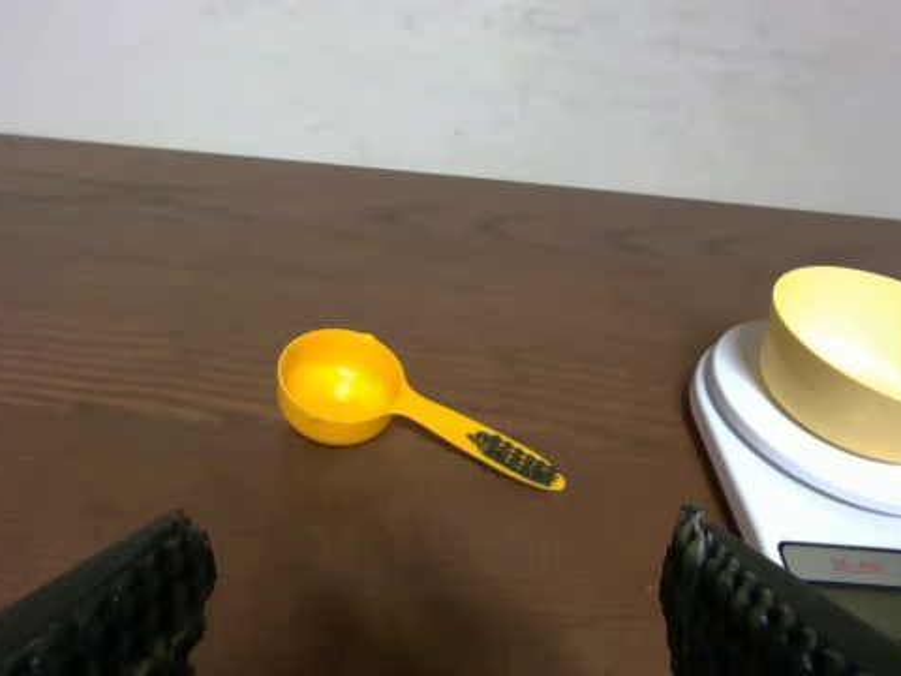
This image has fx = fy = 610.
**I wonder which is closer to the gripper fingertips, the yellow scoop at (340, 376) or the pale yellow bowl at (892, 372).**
yellow scoop

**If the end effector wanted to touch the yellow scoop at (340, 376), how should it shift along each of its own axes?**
left 2.2 inches, then down 3.6 inches, then forward 8.5 inches

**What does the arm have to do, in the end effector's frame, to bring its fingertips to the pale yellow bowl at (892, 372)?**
right 10.0 inches, then down 3.7 inches, then forward 9.0 inches

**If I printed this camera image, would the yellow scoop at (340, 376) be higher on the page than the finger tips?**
yes

